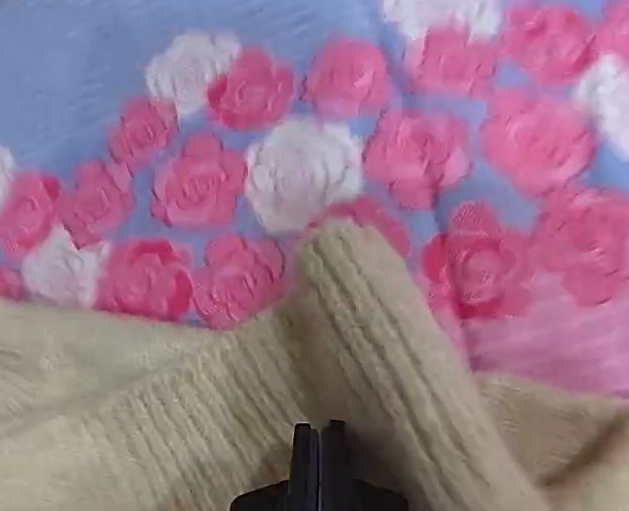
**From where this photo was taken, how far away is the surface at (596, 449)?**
roughly 117 mm

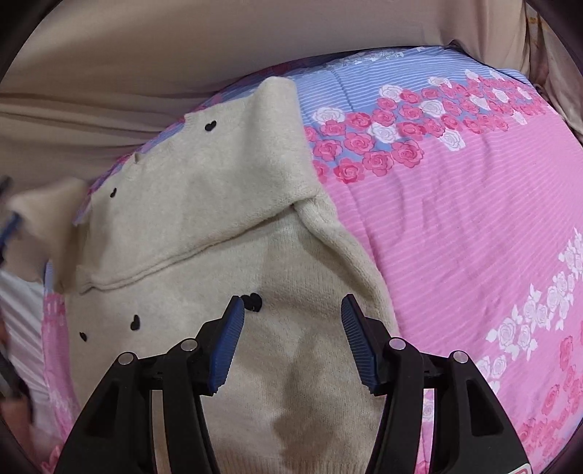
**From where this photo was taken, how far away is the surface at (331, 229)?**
roughly 144 mm

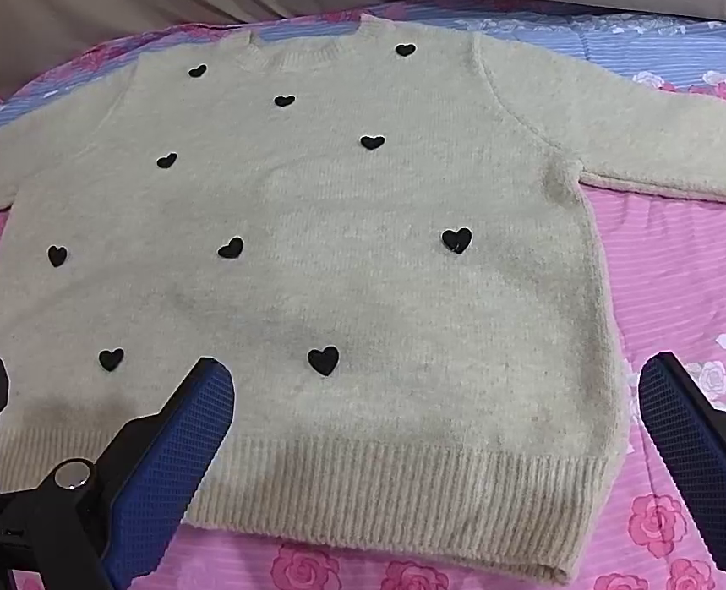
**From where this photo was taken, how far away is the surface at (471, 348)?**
roughly 302 mm

